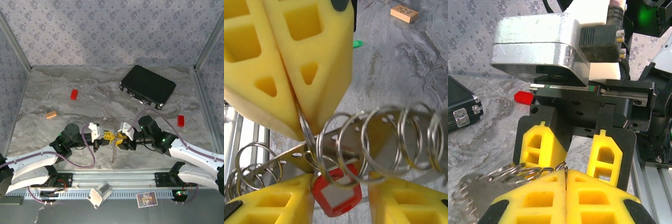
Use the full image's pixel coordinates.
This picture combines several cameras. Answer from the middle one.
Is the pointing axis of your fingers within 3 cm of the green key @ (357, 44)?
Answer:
No
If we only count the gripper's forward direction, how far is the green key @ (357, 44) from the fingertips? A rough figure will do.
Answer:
Approx. 34 cm
